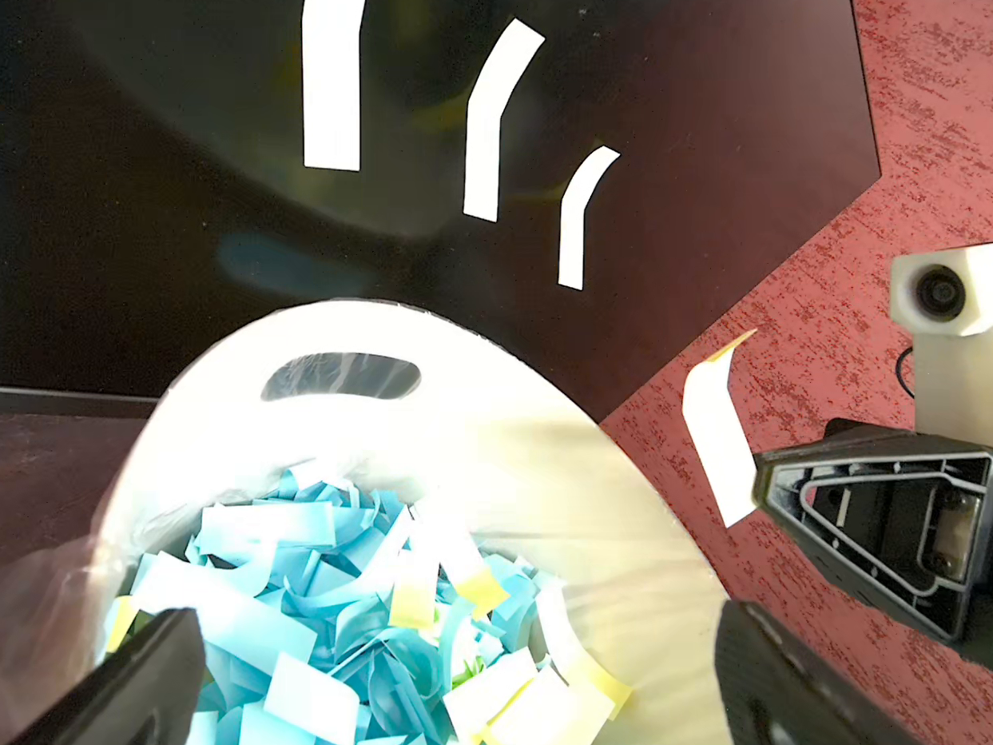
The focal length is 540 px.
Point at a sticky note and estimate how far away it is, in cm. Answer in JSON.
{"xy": [313, 699], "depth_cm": 18.5}
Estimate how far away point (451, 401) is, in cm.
29.6
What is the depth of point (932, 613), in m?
0.19
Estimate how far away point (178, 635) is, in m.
0.09
